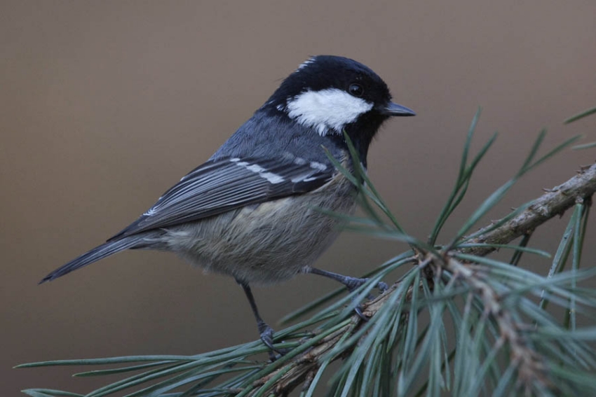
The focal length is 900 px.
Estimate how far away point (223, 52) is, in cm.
27.9
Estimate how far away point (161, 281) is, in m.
0.266
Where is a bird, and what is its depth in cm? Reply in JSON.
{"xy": [269, 184], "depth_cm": 22.6}
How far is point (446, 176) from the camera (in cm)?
25.5
